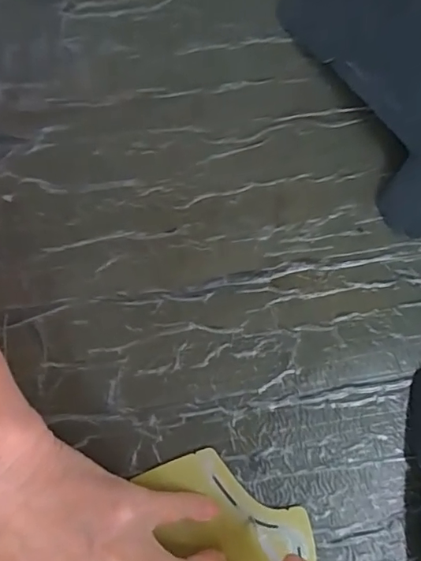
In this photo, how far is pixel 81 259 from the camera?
0.313 metres

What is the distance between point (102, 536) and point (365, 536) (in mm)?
153

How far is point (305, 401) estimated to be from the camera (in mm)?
297

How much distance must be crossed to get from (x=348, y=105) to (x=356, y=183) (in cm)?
5.5

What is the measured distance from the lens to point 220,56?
13.96 inches

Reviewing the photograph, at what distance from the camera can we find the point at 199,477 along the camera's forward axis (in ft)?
0.914

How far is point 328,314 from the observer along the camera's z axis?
0.312 metres

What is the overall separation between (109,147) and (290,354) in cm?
17.4

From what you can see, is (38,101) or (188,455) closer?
(188,455)

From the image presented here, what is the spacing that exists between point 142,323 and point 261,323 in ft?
0.237

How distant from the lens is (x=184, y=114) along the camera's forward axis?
13.42 inches

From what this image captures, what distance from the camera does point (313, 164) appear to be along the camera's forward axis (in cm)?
33.7

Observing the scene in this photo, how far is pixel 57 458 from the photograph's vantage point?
0.224m

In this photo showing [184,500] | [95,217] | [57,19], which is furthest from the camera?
[57,19]

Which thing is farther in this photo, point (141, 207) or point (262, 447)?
point (141, 207)

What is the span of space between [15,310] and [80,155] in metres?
0.106

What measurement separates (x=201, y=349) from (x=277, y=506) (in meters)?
0.101

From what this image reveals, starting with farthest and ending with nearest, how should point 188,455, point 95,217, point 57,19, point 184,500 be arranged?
point 57,19
point 95,217
point 188,455
point 184,500

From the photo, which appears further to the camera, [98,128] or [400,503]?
[98,128]

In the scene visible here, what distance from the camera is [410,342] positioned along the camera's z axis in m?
0.307

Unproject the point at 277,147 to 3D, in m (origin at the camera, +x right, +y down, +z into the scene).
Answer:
(0.044, -0.085, 0.340)

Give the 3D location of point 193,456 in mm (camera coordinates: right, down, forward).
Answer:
(-10, 101, 282)

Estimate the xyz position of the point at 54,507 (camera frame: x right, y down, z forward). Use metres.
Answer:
(-0.068, 0.099, 0.212)
